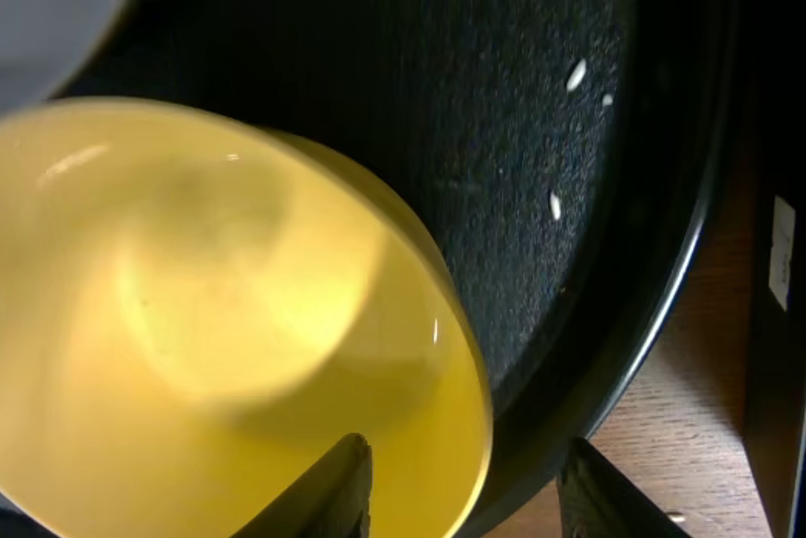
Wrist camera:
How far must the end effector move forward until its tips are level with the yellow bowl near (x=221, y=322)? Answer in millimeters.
about 51 mm
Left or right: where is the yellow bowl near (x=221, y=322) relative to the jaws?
left
